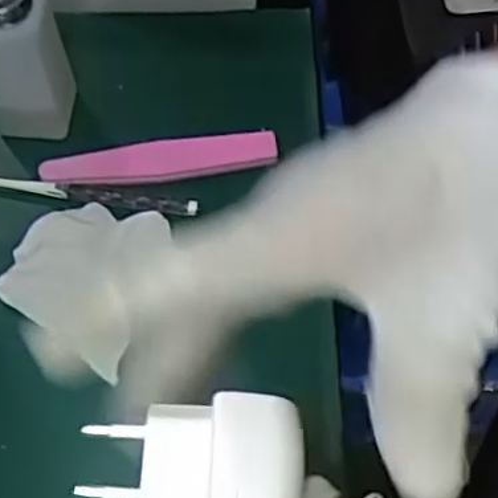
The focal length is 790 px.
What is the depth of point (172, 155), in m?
0.590
